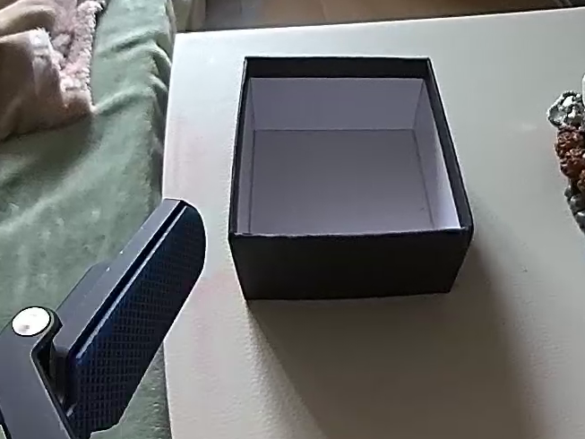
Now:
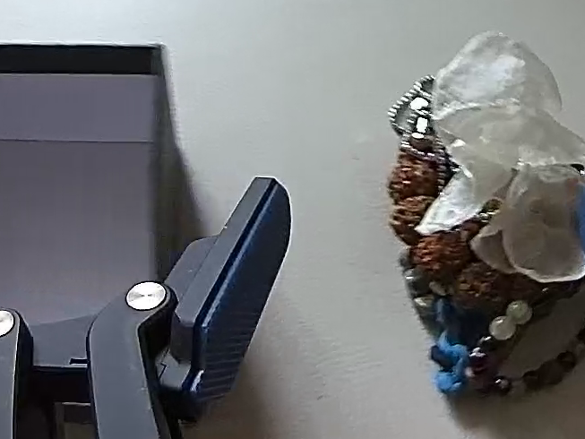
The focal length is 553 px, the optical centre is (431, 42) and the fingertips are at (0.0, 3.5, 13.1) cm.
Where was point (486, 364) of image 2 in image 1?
out of view
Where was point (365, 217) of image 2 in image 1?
[541, 170]
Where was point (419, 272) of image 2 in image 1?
[580, 194]
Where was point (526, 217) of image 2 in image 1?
out of view
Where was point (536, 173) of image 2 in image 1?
out of view
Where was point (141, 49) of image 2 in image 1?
[416, 60]
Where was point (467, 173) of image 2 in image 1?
out of view
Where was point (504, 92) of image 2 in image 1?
out of view
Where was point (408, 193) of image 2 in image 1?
[570, 147]
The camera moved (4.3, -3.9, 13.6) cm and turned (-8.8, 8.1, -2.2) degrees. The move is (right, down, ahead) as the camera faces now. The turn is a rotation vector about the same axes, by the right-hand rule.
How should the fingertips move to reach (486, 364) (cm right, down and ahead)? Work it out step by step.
Match in image 1: out of view, so can't triangulate
Estimated depth ≈ 15.8 cm
Right of the camera ≈ 1.8 cm
Down from the camera ≈ 10.5 cm
Offset = (right, down, depth) - fingertips = (1.8, 10.5, 15.8) - (0.0, 3.5, 13.1) = (1.8, 7.0, 2.7) cm
Between the fingers? no
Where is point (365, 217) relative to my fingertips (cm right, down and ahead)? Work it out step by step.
Match in image 1: (541, 170)
Lens distortion: small
With the camera's turn undone = (541, 170) rotated by (8.8, -8.1, 2.2) degrees = (457, 84)
Disparity in y = 84 - 217 = -133 px
Pixels from centre = 84 - 42 = 42 px
Depth = (focal length * move down - pixels from centre * move ahead) / disparity = (553 * (-3.9) - 42 * 13.6) / (-133) = (-2156.7 - 571.2) / (-133) = -2727.9 / (-133) = 20.5 cm
Right of the camera ≈ -2.5 cm
Down from the camera ≈ 6.8 cm
Offset = (right, down, depth) - fingertips = (-2.5, 6.8, 20.5) - (0.0, 3.5, 13.1) = (-2.5, 3.3, 7.4) cm
Between the fingers? no
